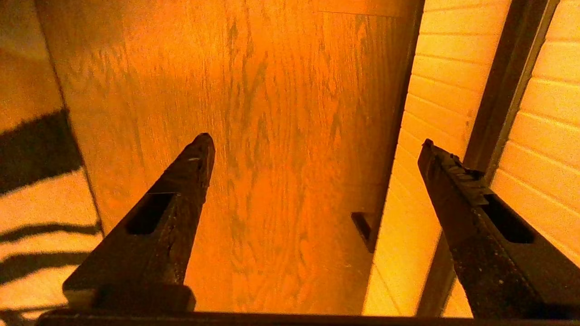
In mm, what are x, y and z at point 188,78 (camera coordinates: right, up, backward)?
(-151, 127, -427)

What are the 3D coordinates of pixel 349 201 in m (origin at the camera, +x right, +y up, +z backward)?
(0.111, -0.068, -0.548)

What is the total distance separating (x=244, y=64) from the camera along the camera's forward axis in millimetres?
432

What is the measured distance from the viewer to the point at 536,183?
178 mm

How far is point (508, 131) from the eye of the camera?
196 millimetres

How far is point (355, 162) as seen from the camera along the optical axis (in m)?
0.516

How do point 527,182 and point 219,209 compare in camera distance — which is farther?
point 219,209

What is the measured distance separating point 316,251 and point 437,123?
38.2cm

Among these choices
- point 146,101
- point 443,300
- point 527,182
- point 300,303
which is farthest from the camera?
point 300,303

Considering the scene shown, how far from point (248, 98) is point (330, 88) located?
5.11 inches

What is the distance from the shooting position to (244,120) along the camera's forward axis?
0.462 metres

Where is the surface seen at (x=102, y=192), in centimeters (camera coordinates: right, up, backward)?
(-30.7, -4.4, -47.2)

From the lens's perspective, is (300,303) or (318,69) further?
(300,303)

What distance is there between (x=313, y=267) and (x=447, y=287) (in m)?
0.366

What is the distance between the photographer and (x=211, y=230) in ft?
1.748

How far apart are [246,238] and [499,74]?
468 millimetres

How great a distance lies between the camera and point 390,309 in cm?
39.9

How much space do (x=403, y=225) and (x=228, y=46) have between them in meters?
0.341

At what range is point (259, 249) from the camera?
1.853 ft

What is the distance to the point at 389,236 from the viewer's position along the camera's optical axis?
39.7 centimetres

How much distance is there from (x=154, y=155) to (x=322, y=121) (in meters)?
0.276

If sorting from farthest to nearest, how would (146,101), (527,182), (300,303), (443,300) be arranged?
(300,303)
(146,101)
(443,300)
(527,182)
